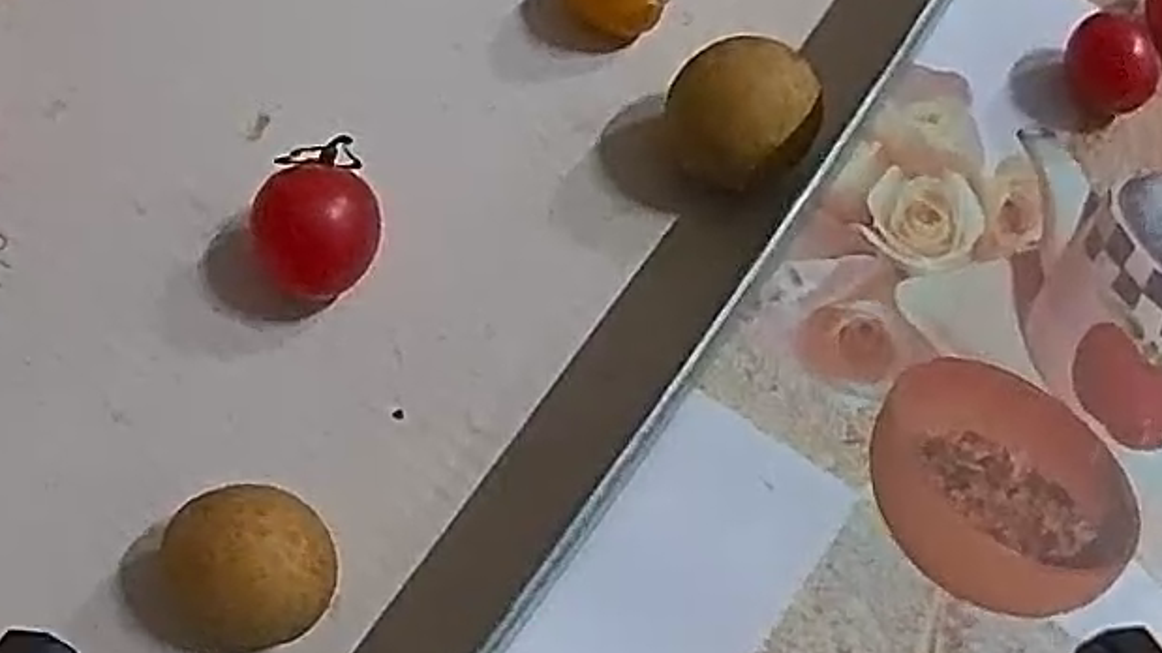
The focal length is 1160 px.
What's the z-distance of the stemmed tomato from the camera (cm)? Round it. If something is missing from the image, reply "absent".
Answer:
about 18 cm
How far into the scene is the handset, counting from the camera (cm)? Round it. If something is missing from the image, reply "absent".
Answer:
absent
